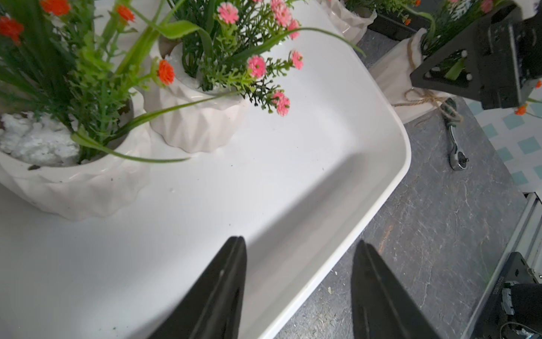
i need the depth for the point at (421,257)
Use m. Digits only.
Answer: 0.343
am i right that the point at (394,151) is further from camera than the point at (148,218)
Yes or no?
Answer: yes
does the camera sit more than 0.1 meters from the point at (235,194)
Yes or no?
Answer: yes
